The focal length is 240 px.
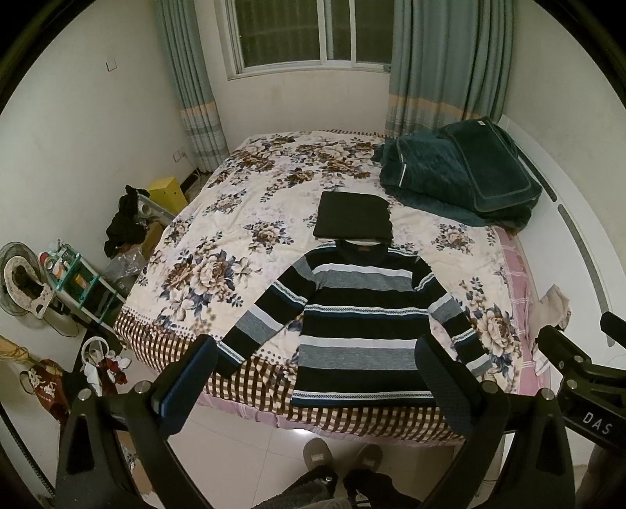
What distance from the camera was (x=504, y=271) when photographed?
83.5 centimetres

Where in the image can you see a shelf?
(78,286)

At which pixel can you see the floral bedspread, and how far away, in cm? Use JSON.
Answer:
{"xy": [235, 235], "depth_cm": 100.9}

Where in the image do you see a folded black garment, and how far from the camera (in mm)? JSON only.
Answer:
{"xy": [354, 215], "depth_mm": 969}

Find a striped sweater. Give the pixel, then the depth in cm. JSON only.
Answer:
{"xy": [360, 317], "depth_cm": 76.1}

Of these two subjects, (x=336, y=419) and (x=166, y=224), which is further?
(x=166, y=224)

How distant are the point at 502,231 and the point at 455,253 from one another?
40.8cm

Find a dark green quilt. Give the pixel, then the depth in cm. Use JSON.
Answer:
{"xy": [462, 172], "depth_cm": 95.2}

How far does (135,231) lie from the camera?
4.398 feet

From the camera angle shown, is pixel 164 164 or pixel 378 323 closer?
pixel 378 323

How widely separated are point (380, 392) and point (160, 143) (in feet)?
7.75

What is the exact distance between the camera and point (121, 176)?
4.367 feet

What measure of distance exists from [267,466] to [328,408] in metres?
0.62

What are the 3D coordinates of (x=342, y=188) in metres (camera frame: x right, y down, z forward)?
(0.125, -0.369, 1.154)

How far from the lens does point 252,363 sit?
0.68 meters

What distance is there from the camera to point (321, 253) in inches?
35.85

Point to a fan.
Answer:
(20, 282)

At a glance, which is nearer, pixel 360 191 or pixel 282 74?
pixel 360 191

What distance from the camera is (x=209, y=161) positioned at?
2.04 metres

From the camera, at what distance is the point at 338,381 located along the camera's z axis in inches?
25.05

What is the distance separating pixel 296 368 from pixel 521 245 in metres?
1.24

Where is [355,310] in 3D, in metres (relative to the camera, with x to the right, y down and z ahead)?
(0.126, 0.159, 0.778)

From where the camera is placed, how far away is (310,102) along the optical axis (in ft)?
5.18
